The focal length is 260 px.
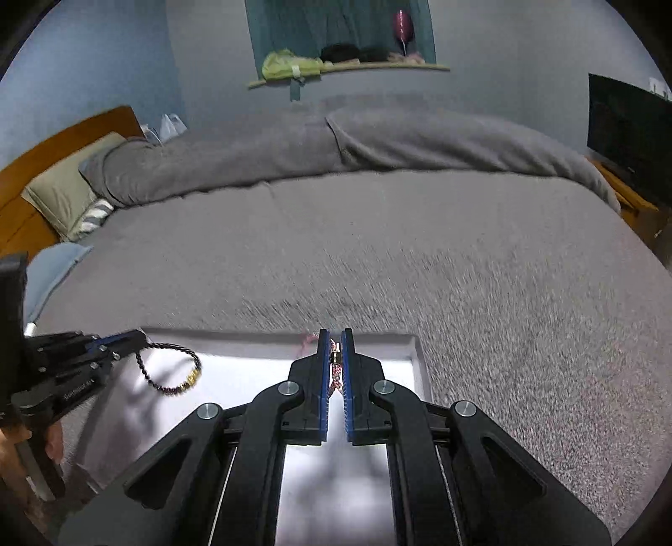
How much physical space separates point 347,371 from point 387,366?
10.8 cm

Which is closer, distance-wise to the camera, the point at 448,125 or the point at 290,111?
the point at 448,125

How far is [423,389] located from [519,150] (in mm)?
581

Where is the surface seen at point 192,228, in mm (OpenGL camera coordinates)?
(-287, 96, -468)

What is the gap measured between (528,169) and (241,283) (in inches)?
24.85

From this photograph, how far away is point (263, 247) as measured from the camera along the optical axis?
0.36 metres

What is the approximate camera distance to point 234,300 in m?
0.29

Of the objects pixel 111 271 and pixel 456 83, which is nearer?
pixel 111 271

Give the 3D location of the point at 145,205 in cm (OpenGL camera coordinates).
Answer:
(-64.1, 23.9, -69.3)

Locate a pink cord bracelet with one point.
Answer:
(335, 370)

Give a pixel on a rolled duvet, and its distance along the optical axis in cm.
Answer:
(378, 139), 50.1 cm

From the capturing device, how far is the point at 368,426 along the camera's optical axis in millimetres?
66

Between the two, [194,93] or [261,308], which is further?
[194,93]

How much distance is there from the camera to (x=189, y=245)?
1.363ft

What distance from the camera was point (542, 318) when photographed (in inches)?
7.41

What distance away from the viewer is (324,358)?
100 millimetres

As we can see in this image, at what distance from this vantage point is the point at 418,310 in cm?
23.3

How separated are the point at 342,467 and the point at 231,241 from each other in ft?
1.18

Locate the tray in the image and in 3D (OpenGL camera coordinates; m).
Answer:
[416, 353], at (0.059, -0.055, -0.170)

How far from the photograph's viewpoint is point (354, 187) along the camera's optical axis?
0.47 metres
